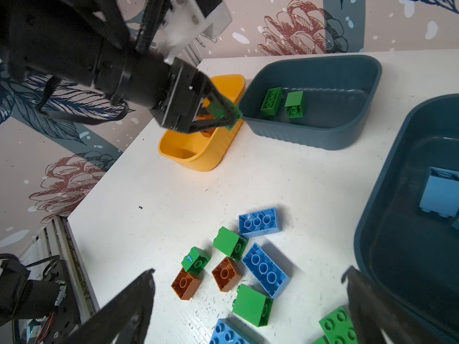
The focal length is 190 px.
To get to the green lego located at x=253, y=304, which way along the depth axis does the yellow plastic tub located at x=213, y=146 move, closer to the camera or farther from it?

closer

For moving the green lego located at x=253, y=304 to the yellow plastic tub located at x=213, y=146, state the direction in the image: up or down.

up

